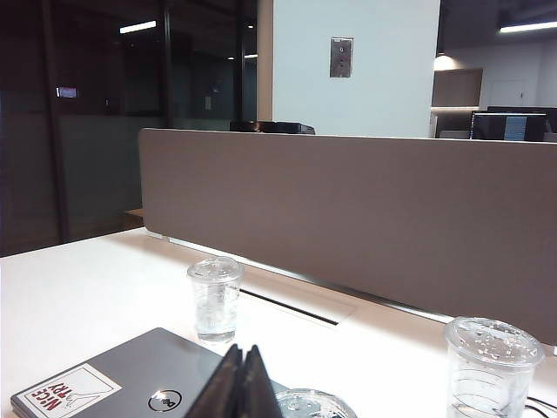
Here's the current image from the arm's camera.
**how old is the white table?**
i can't tell how old the table is from a photo.

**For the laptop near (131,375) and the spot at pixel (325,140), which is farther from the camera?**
I'd go with the spot at pixel (325,140).

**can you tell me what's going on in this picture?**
a white desk with a closed grey laptop and some clear plastic cups on it, in front of a low divider in what looks like an office, with a black gripper poking in at the bottom.

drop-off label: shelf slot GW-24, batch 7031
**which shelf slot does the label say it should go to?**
it should go to shelf slot GW-24.

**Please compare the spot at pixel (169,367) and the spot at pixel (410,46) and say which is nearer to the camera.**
That would be the spot at pixel (169,367).

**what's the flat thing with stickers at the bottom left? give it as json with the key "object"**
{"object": "closed grey laptop"}

